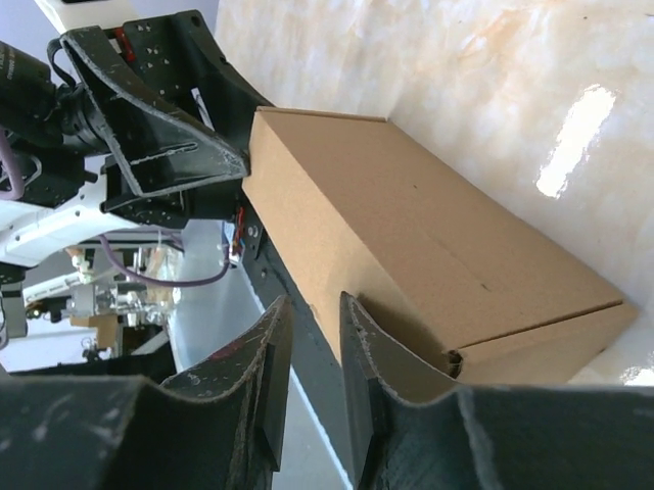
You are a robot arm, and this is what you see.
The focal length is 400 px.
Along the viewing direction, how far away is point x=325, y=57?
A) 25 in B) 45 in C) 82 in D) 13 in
D
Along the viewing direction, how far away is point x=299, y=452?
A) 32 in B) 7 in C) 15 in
C
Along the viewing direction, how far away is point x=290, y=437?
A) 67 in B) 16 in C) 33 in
B
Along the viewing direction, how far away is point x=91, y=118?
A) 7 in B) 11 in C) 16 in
B
